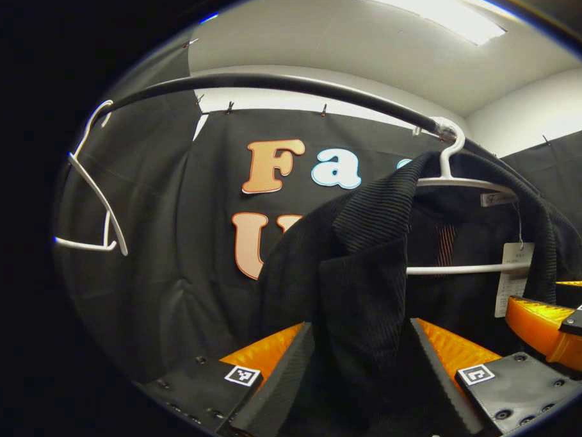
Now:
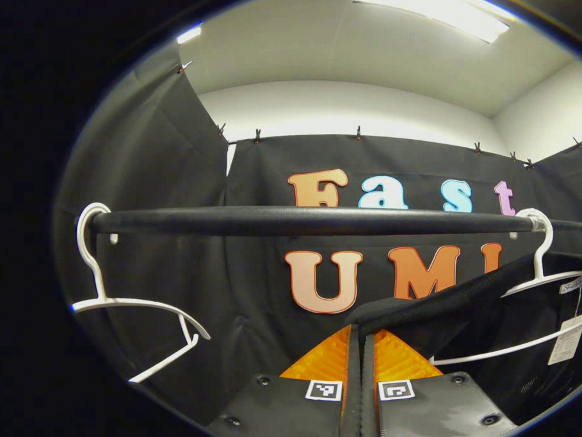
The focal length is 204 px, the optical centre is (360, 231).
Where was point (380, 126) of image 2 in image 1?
[348, 108]
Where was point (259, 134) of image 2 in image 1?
[231, 107]
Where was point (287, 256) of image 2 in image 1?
[235, 217]
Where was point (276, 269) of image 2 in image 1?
[224, 233]
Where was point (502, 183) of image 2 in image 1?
hidden
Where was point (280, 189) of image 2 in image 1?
[239, 154]
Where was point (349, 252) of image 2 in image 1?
[295, 215]
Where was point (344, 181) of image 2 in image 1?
[301, 150]
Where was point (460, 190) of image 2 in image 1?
hidden
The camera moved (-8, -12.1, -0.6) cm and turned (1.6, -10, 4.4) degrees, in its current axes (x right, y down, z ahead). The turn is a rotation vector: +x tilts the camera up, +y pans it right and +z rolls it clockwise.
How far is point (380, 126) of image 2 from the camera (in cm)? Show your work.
Same point in image 1: (348, 108)
Lens distortion: too large to triangulate
Depth ≈ 164.2 cm
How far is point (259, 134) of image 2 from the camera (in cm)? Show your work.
Same point in image 1: (231, 107)
Lens distortion: too large to triangulate
Depth ≈ 98.2 cm
